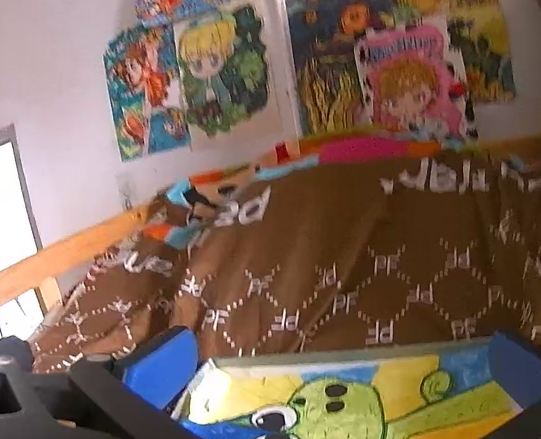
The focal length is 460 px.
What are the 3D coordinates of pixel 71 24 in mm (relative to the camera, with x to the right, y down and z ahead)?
(-672, -625, 1304)

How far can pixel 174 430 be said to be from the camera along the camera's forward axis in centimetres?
6.7

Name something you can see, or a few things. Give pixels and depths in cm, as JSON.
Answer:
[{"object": "brown quilt", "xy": [368, 261], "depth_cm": 60.6}, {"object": "painted tray", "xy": [461, 399], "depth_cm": 41.0}]

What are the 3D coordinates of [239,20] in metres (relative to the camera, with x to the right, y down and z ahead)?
(-0.095, -0.523, 1.127)

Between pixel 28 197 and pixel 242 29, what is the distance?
39.45 inches

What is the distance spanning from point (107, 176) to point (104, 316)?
0.798 meters

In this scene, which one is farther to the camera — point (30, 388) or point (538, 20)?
point (538, 20)

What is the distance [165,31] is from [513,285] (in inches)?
44.09

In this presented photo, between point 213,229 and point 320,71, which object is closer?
point 213,229

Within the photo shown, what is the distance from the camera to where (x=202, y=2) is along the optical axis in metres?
1.145

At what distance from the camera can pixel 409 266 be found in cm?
57.7

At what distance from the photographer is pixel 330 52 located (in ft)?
3.517

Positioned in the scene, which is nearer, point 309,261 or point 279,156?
point 309,261

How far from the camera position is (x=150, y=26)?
1.213 m

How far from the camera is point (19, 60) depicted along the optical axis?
141.4 centimetres

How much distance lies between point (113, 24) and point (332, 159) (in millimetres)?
908

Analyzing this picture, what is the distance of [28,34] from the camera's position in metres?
1.378

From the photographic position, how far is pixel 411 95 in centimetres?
102.5
